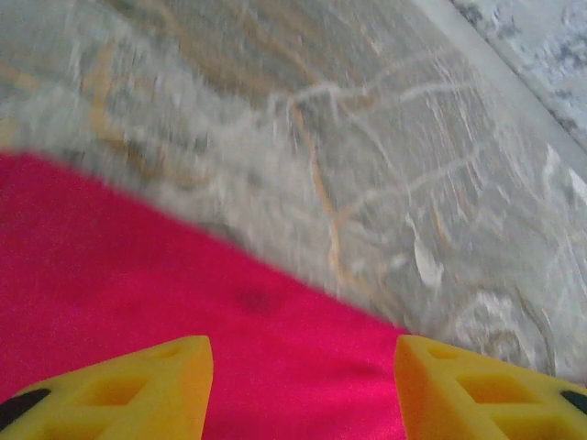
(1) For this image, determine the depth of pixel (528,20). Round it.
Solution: 18 centimetres
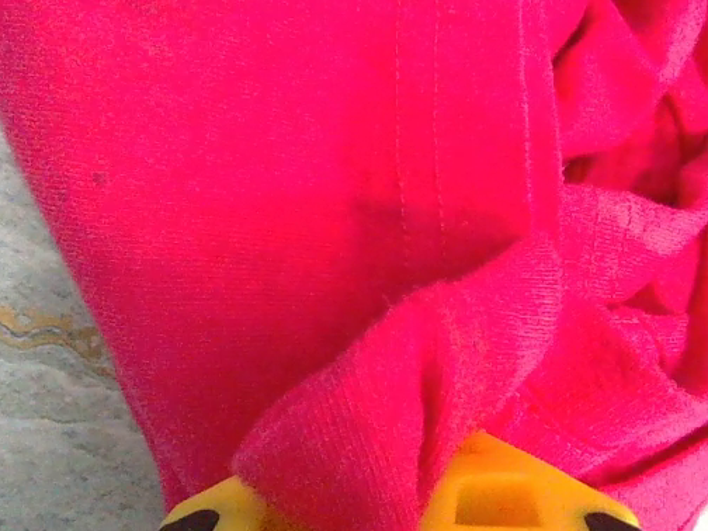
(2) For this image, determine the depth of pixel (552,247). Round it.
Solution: 8 centimetres
